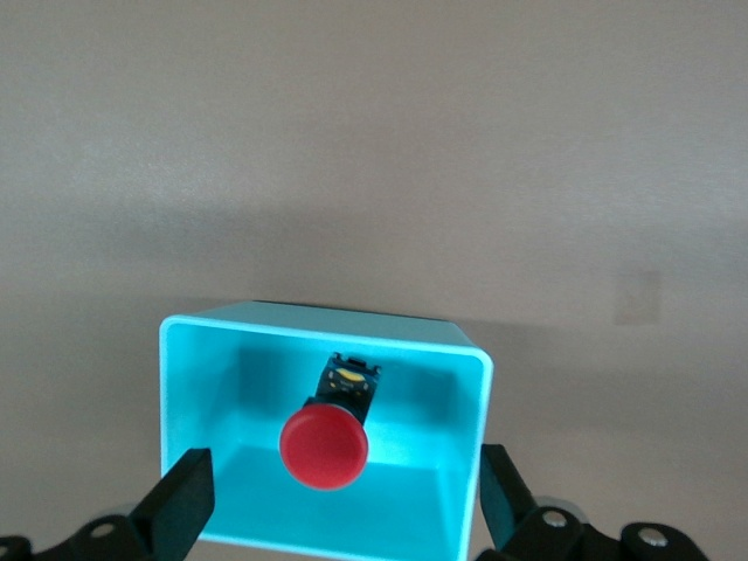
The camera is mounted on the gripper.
(1) how much do we translate the arm in the plane perpendicular to the gripper's axis to target the cyan bin at pixel column 317, row 329
Measure in cm. Number only. Count right and up as positive.
Solution: -2, +4
(2) is the red button at pixel column 324, row 447 left of the jaws
Solution: yep
(3) How far is the cyan bin at pixel column 317, row 329 from me, looking through this camera (cm)? Number only.
Solution: 20
